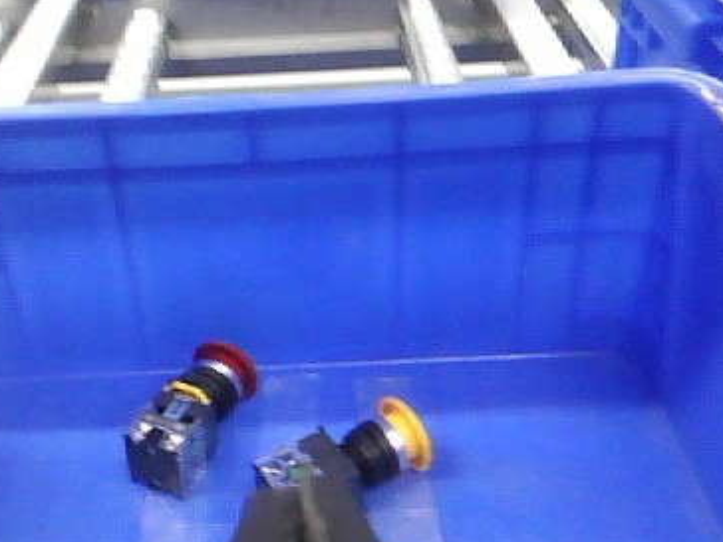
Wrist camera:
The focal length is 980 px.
The camera is separated from the surface at (14, 229) by 19 inches.
The scene depth at the surface at (662, 465) is 19 inches.
The picture puts the surface at (26, 54) at a depth of 36 inches.
The depth of the surface at (584, 531) is 18 inches.
The surface at (662, 465) lies at a distance from the surface at (231, 372) of about 8 inches.
The surface at (14, 229) and the surface at (584, 531) are 12 inches apart.
